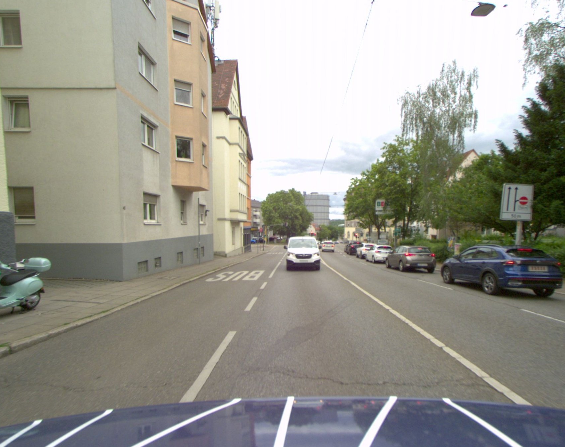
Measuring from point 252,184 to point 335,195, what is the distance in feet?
45.5

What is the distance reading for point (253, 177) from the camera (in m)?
46.2

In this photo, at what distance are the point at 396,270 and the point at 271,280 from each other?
28.0 feet

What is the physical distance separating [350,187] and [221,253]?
25209 mm

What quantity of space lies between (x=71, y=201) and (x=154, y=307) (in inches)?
237

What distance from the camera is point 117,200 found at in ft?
36.5

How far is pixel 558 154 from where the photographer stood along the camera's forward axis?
517 inches

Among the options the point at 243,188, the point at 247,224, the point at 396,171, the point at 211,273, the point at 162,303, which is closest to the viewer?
the point at 162,303

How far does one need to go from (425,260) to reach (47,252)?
16.6 m

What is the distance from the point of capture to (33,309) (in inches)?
256

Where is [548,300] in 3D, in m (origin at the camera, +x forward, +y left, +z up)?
(8.44, -7.71, -2.25)

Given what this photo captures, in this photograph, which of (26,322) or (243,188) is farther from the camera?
(243,188)

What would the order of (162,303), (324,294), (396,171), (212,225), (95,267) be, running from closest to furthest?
1. (162,303)
2. (324,294)
3. (95,267)
4. (212,225)
5. (396,171)

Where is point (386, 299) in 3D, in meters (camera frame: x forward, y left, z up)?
(8.91, -3.15, -2.31)

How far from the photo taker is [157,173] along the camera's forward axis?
14.3 meters

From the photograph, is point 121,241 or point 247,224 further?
point 247,224

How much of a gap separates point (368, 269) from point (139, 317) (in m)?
16.2

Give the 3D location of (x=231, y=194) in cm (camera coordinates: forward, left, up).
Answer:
(3099, 513, 278)

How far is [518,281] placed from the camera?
7.97 meters

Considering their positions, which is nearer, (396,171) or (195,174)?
(195,174)

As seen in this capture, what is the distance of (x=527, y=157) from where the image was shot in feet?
44.3

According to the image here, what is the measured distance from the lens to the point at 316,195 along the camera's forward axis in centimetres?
3835

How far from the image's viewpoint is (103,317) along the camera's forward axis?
6935 mm
